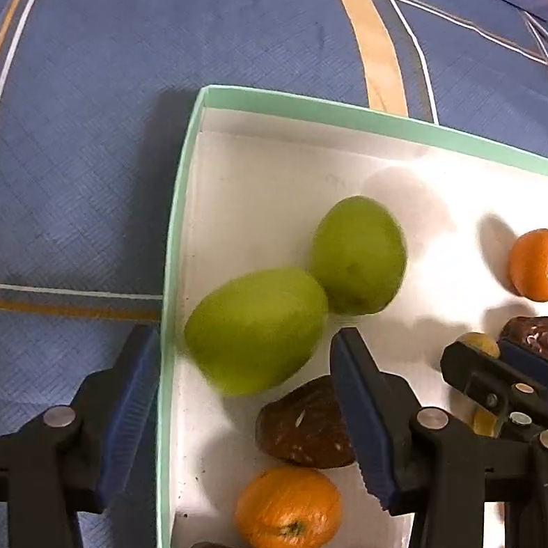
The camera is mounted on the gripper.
Does the tray located at column 267, row 163 lie farther from the camera than the dark brown wrinkled date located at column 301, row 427, or closer to it?
a) farther
b) closer
a
Measured from the dark brown wrinkled date, is the tray located at column 267, row 163 up or down in the camera frame?
a) down
b) up
b
relative to the camera, is the large green fruit located at column 255, row 330 farther or closer than the tray located at column 267, row 163?
a) farther
b) closer
b
Is the large green fruit located at column 255, row 330 narrower than a width of 10 centimetres?
a) Yes
b) No
a
with the dark brown wrinkled date as reference, is the large green fruit located at column 255, row 330 up or down in the image
a) down
b) up
b
